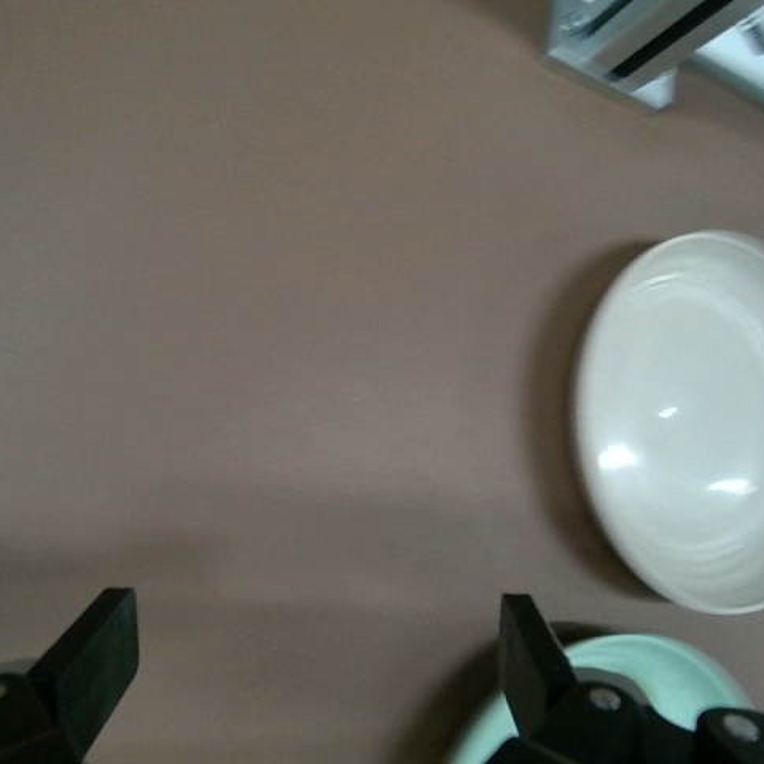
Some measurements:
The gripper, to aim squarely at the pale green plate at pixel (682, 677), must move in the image down.
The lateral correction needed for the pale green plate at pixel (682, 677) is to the right.
